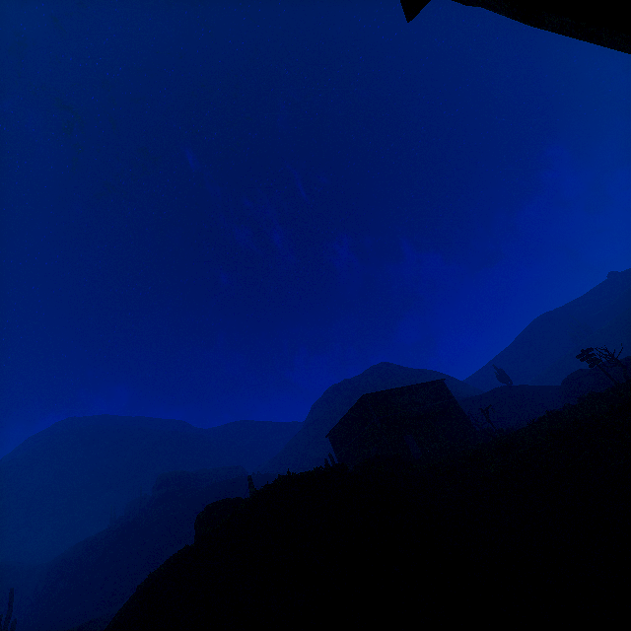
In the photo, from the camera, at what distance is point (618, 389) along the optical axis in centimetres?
1977

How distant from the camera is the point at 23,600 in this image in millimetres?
43844

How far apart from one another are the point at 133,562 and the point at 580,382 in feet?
193

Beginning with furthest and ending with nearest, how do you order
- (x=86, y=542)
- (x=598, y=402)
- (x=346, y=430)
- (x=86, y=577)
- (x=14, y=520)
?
(x=14, y=520)
(x=86, y=542)
(x=86, y=577)
(x=346, y=430)
(x=598, y=402)

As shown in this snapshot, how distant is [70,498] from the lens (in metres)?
71.2

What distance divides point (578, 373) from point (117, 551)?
208 ft

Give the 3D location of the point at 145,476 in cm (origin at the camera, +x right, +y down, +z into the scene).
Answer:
(-4137, 3921, 7675)

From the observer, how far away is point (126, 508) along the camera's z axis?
57406 millimetres

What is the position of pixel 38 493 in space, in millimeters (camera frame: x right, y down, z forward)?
(-64099, 41247, 73125)

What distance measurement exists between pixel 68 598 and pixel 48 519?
38.3 meters

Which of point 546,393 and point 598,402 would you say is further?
point 546,393

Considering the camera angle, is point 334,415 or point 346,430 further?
point 334,415

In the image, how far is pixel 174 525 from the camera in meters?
43.3

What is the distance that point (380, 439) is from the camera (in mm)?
25219

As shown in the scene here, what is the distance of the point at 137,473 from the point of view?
77938mm

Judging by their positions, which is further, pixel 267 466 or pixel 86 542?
pixel 267 466

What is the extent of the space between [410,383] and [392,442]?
139 ft

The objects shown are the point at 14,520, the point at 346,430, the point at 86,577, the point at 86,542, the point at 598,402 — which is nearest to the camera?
the point at 598,402

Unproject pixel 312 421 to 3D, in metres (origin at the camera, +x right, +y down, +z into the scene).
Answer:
(-0.81, 24.88, 74.06)

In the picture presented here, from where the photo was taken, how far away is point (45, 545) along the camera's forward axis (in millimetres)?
60438

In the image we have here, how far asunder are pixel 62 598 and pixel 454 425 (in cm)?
5184

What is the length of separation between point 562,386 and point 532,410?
4.79 meters

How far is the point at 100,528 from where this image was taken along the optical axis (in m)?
63.0
